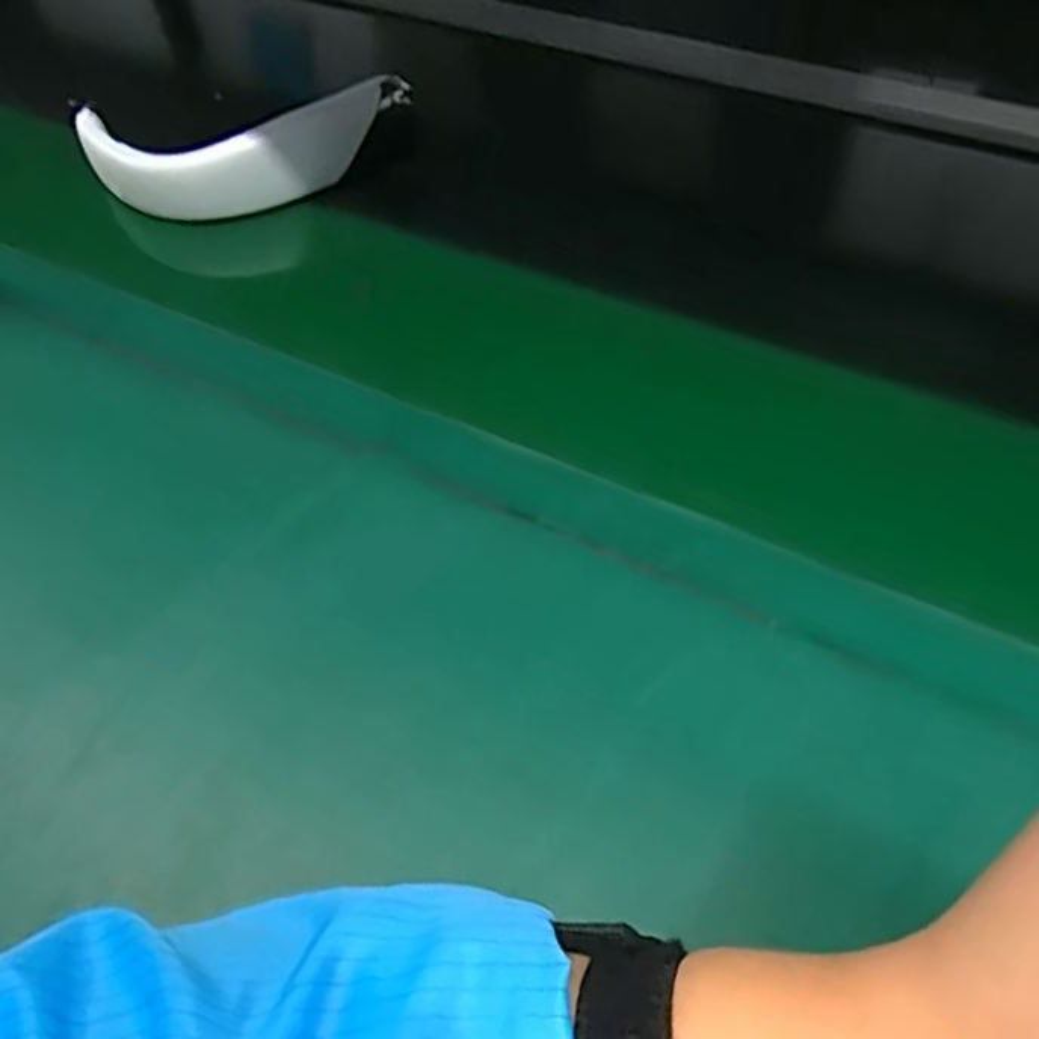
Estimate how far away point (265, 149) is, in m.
0.57
